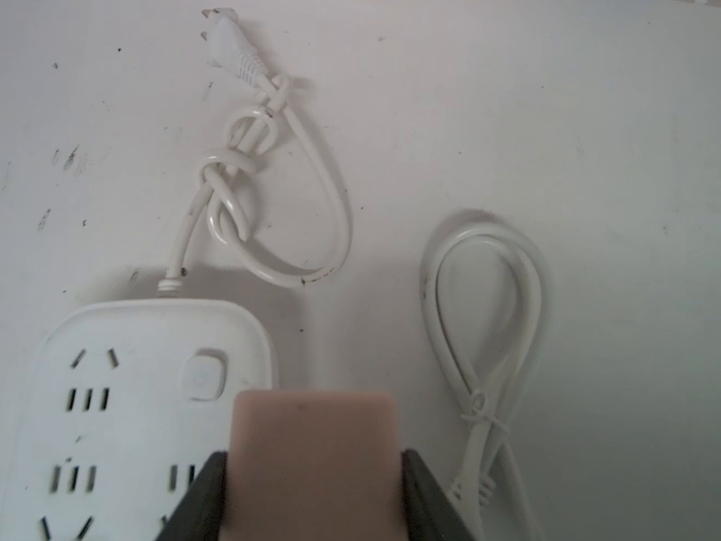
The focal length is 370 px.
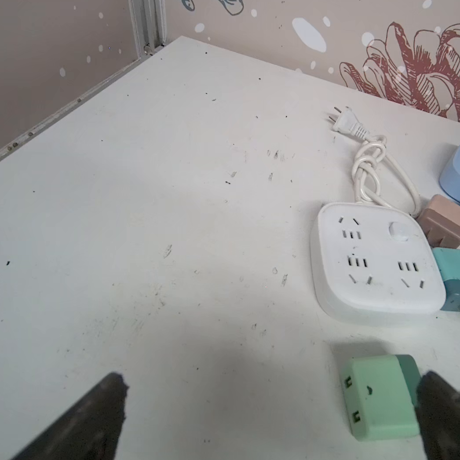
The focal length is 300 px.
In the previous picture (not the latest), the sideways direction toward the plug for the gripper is left.
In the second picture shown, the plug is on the right.
